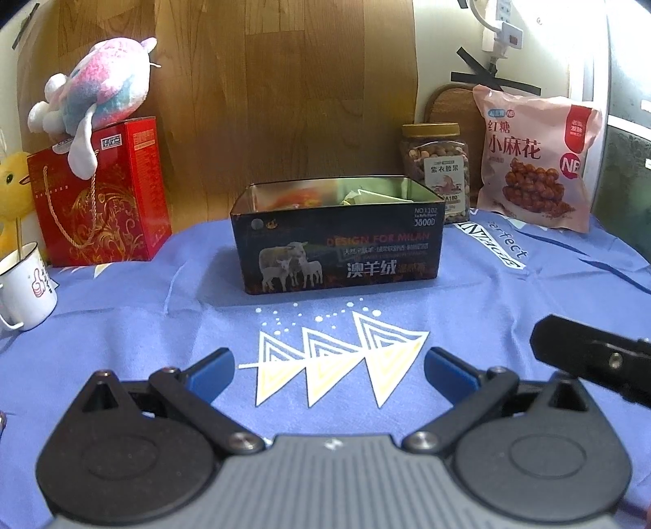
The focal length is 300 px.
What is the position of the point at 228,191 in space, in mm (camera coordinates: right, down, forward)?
(-171, -143, 461)

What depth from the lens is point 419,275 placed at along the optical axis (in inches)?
11.96

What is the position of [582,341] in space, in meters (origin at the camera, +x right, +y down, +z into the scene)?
(0.087, 0.022, 0.078)

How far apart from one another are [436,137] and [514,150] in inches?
5.75

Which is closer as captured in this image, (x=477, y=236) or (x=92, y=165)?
(x=92, y=165)

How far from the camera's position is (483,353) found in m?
0.21

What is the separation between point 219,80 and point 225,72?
1.5 centimetres

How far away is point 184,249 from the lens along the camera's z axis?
0.37 m

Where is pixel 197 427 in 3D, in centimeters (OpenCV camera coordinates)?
(-3.3, 3.6, 6.2)

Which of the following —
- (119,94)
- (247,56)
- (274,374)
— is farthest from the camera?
(247,56)

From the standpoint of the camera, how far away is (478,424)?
2.50 inches

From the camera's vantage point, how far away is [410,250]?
0.944ft

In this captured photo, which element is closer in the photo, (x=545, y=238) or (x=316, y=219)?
(x=316, y=219)

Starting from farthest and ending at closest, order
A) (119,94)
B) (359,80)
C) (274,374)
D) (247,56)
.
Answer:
(359,80) > (247,56) > (119,94) > (274,374)

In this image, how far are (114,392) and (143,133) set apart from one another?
15.36 inches

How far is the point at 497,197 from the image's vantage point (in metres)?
0.46

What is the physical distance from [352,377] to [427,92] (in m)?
0.46

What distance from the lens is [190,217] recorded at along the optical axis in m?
0.46

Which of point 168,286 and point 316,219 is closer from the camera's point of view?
point 316,219

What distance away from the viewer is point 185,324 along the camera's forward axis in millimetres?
250

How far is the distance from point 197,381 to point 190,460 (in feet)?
0.17

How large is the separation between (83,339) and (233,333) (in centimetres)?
17.0

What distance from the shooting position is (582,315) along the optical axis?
237 mm
